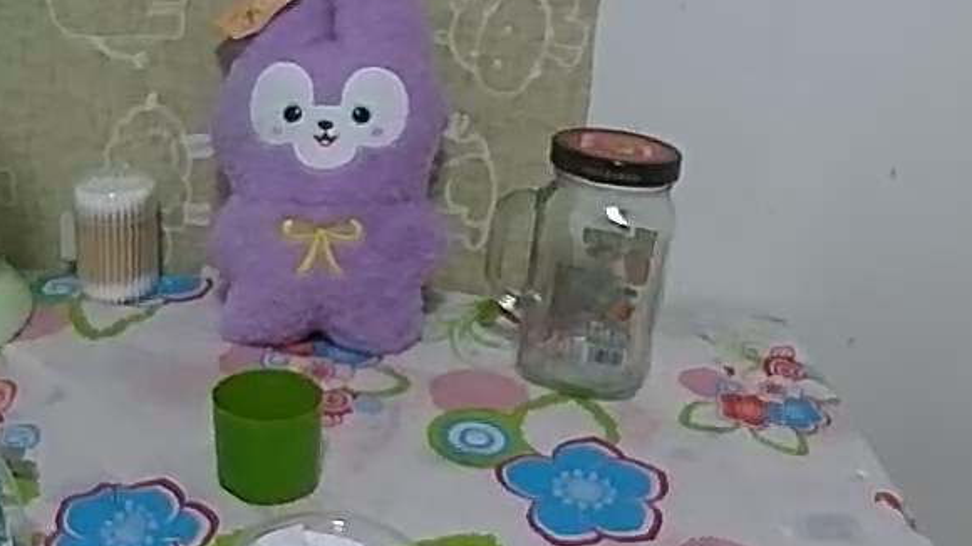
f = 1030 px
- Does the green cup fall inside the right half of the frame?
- No
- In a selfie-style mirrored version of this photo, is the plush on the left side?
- No
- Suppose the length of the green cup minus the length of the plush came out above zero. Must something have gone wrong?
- Yes
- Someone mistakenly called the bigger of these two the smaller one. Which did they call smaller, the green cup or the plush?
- The plush
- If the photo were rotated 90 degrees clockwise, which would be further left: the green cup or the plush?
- The green cup
